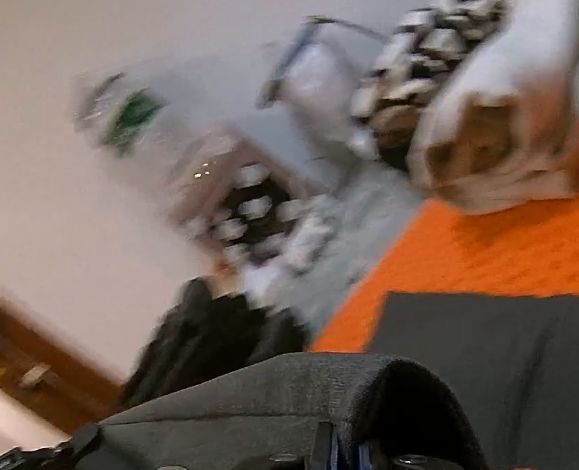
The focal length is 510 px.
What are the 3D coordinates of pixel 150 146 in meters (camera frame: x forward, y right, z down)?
(1.244, -0.347, -0.225)

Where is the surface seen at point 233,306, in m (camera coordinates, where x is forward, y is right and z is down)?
(0.830, -0.092, 0.115)

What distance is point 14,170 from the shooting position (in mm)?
1411

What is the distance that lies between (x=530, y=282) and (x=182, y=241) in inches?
47.05

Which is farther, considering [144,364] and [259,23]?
[259,23]

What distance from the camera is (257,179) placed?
1211 mm

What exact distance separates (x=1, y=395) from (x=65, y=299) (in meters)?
1.917

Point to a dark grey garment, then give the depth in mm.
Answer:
(521, 359), 301 mm

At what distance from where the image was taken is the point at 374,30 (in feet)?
4.455

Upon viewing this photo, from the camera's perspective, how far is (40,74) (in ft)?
4.470

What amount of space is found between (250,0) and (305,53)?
0.457 metres

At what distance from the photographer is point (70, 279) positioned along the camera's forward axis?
148.0 cm

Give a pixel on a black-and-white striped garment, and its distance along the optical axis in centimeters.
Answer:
(431,48), 62.0 centimeters

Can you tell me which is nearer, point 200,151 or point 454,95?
point 454,95

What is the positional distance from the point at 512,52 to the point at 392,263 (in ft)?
1.157

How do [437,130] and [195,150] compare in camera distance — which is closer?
[437,130]

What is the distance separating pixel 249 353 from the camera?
74.6 cm

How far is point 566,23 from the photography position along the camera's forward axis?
1.304 ft

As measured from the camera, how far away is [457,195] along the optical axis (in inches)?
21.11
